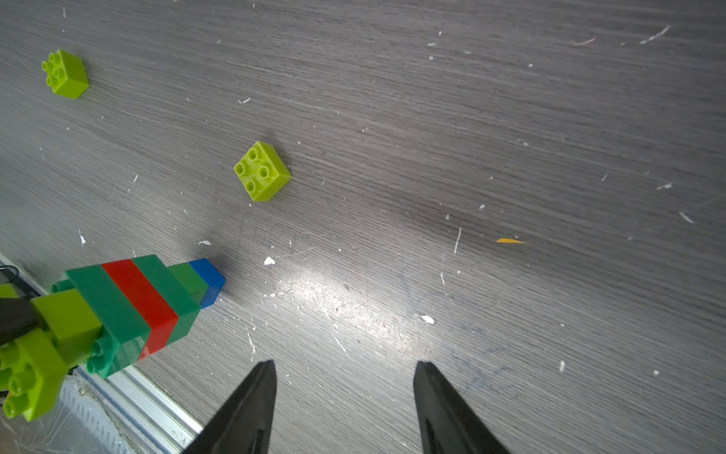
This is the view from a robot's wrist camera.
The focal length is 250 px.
Question: In a mirrored copy of this image, which would be further right, the red block at (160, 316) or the matte grey wood grain?
Answer: the red block

Question: Would shifting the matte grey wood grain to the left, in the camera's view, reduce its clearance from the lime-green lego brick at (263, 174)?
Answer: yes

Question: If the gripper sweeps from the far left of the camera view to the far right, does it pass the red block at (160, 316) before or after passing its current position?
Answer: before

Question: With the camera held level facing south, which way from centre lies the green brick at (160, 276), west or east?
Answer: east

Question: Zoomed in at the top of this image and scrolling down, which of the red block at (160, 316) or the lime-green lego brick at (263, 174) comes into view first?
Answer: the lime-green lego brick

